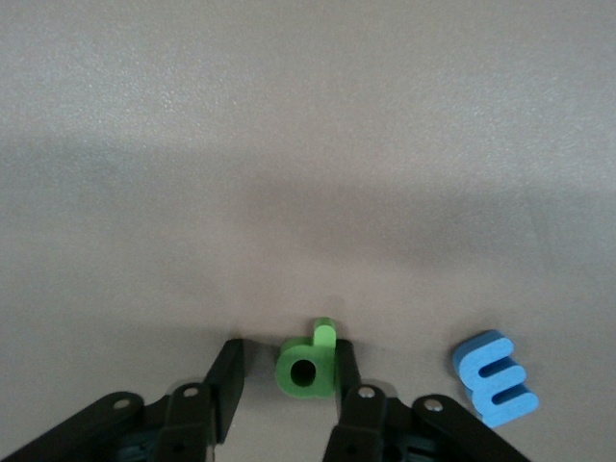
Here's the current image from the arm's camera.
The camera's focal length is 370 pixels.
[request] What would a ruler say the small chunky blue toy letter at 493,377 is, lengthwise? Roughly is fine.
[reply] ~4 centimeters.
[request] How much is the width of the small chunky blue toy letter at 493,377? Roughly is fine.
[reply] ~2 centimeters.
